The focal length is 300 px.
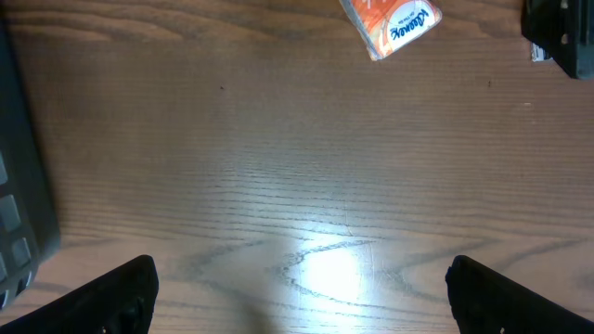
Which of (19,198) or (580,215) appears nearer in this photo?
(19,198)

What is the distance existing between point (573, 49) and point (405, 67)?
105 mm

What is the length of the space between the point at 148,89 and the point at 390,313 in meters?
0.317

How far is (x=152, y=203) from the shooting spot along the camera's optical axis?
28.4 centimetres

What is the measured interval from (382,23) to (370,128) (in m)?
0.085

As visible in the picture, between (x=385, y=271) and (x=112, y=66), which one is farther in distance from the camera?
(x=385, y=271)

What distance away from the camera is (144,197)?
11.13 inches

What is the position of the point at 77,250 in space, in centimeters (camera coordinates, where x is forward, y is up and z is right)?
(29.8, -8.3, -22.1)

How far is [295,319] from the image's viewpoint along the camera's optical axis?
1.030 feet

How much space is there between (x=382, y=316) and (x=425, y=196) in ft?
0.447

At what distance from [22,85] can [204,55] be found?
0.534 ft

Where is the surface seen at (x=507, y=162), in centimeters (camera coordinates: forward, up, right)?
(26.9, 0.5, 18.7)

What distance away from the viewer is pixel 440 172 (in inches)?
10.71

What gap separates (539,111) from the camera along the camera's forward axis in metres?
0.257

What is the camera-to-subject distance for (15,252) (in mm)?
239

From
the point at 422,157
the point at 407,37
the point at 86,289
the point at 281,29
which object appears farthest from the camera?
the point at 422,157

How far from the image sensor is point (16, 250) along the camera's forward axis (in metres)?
0.240

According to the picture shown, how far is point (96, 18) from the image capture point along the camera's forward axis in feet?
0.804

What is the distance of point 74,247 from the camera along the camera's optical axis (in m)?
0.297

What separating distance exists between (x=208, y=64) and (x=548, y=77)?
0.286m

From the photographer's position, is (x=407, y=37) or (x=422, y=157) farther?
(x=422, y=157)

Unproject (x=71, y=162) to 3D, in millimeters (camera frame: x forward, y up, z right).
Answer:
(275, 5, -210)

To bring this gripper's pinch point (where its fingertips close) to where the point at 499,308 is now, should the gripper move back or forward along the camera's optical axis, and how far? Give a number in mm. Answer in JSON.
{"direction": "back", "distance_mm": 28}

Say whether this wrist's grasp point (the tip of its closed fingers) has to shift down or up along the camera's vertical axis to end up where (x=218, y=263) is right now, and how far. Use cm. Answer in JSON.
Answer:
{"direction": "down", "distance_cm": 6.1}

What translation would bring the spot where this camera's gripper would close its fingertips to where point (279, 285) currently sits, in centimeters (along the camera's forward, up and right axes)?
(20.9, -8.5, -1.9)

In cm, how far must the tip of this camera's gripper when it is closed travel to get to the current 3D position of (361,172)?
18.9

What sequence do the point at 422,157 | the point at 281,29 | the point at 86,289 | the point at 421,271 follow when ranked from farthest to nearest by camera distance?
the point at 421,271
the point at 422,157
the point at 281,29
the point at 86,289
